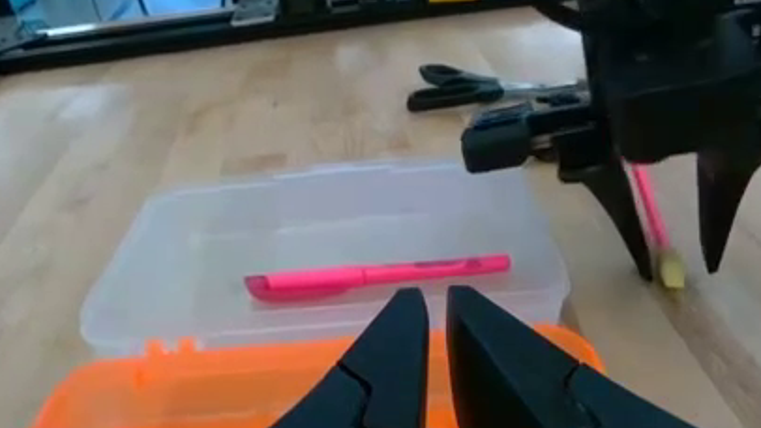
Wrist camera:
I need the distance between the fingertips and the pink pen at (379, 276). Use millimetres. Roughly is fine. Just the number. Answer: 204
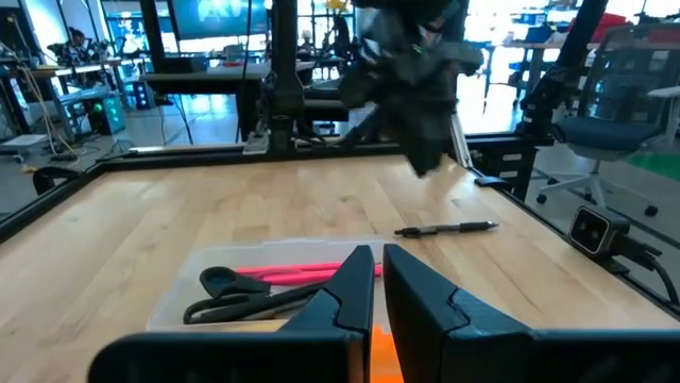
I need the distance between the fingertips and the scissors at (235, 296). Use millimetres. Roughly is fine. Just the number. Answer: 246
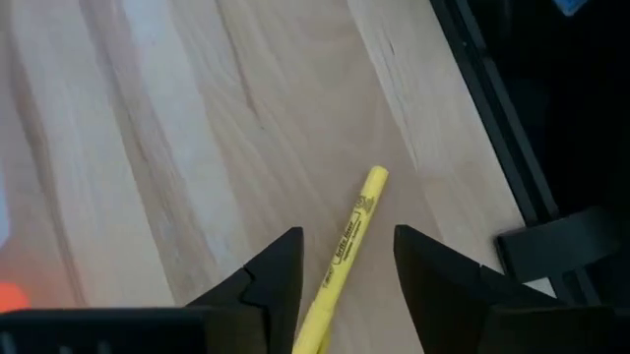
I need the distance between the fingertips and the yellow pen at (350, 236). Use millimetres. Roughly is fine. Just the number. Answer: 41
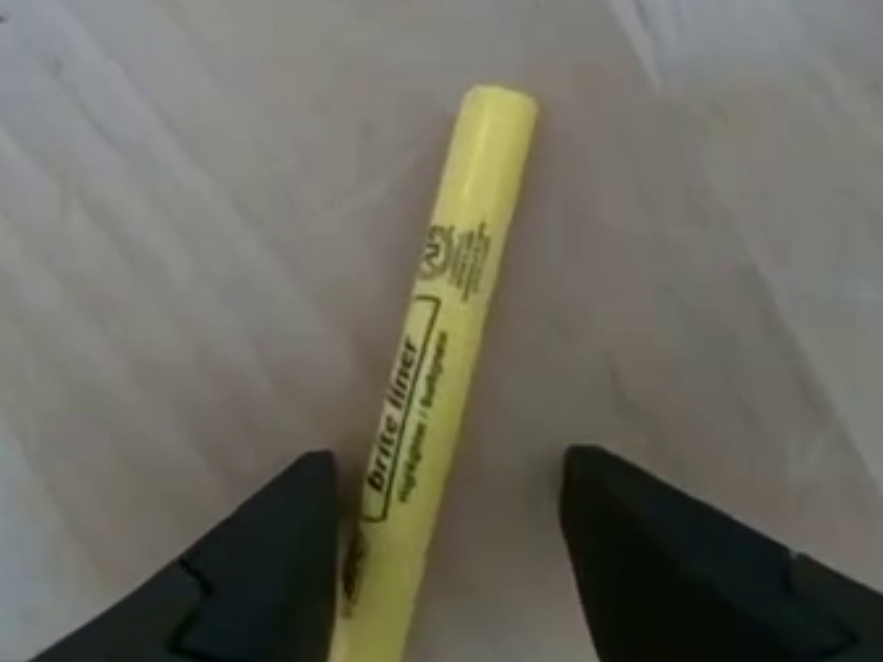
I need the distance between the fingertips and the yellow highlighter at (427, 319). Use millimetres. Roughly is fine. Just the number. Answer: 28
